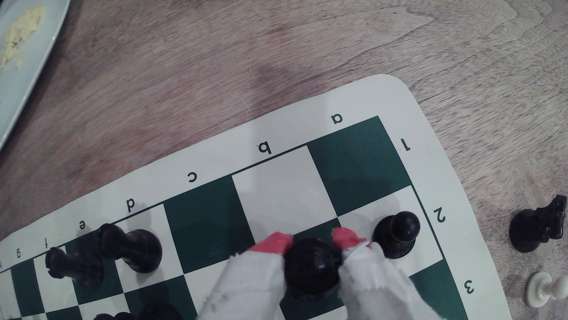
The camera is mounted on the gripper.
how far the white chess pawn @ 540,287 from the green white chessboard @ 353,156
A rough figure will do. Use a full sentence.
The white chess pawn @ 540,287 and the green white chessboard @ 353,156 sit about 12 cm from each other.
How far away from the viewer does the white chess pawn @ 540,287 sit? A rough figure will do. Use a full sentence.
The white chess pawn @ 540,287 lies at roughly 13 cm from the camera.
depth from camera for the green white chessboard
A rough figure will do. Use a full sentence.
The depth at the green white chessboard is 17 cm.
